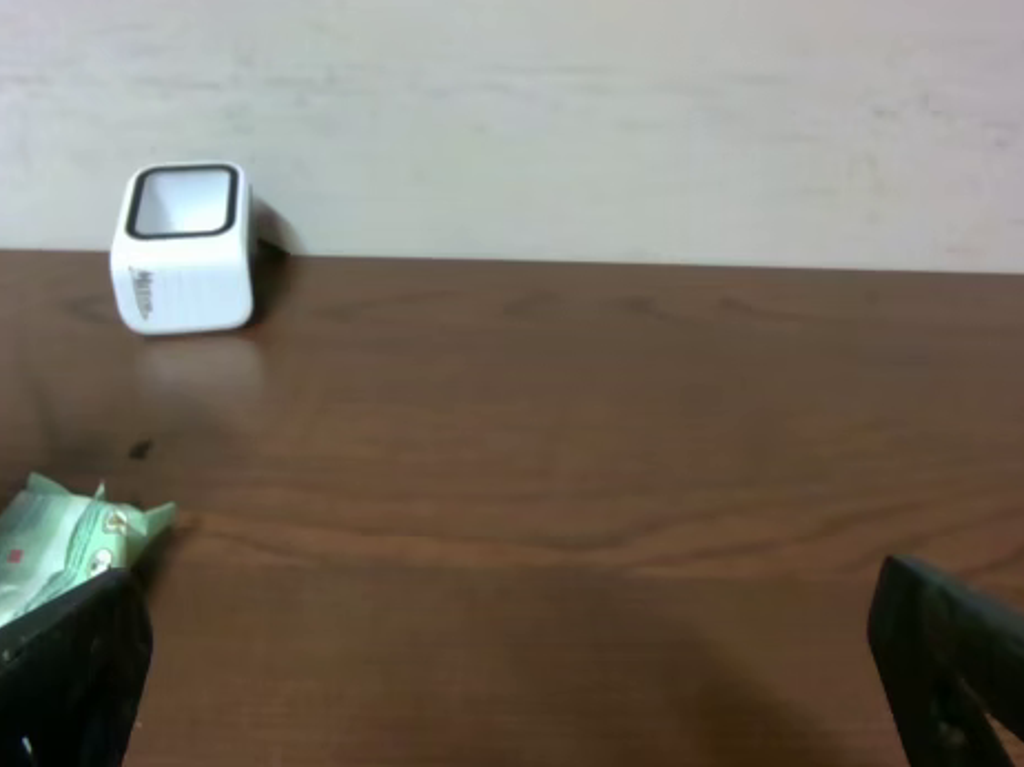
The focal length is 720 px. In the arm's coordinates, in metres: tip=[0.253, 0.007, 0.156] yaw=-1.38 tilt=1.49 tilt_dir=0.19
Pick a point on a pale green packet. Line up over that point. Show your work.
Pale green packet: at (67, 535)
Where the gripper would land: below the picture
Gap right in the picture ≈ -0.177 m
Gap up in the picture ≈ 0.155 m
Picture right, in the arm's axes = (cos(yaw), sin(yaw)) = (cos(-1.38), sin(-1.38)) = (0.190, -0.982)
Picture up, in the arm's axes = (-sin(yaw), cos(yaw)) = (0.982, 0.190)
Move = gap right · picture right + gap up · picture up = -0.177 · (0.190, -0.982) + 0.155 · (0.982, 0.190) = (0.119, 0.203) m
Goal = tip + move = (0.253, 0.007) + (0.119, 0.203) = (0.372, 0.210) m
Distance to move = √(0.119² + 0.203²) = 0.235 m
Already lined up (within 0.02 m)? 0.235 ≥ 0.02, so no
